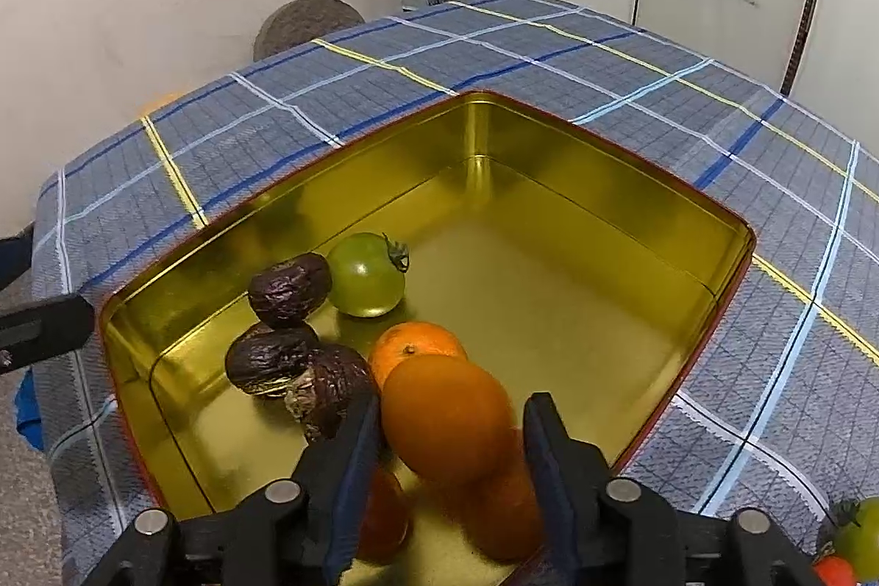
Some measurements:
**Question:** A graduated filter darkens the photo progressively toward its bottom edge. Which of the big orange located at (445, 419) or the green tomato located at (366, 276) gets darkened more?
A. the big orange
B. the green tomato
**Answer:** A

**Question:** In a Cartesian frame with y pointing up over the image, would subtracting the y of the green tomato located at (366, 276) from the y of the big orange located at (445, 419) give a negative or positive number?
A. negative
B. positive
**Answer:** A

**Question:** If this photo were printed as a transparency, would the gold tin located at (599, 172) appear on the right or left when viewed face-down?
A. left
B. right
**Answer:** A

